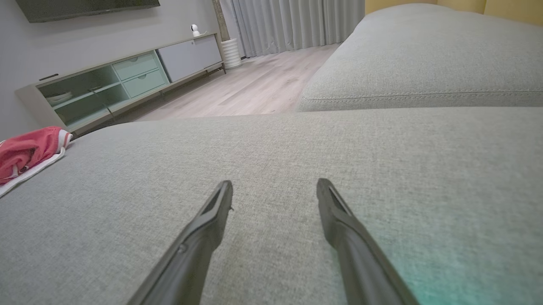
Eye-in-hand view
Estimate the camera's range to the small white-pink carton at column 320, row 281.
No small white-pink carton in view, so I can't say.

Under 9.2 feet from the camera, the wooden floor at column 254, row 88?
yes

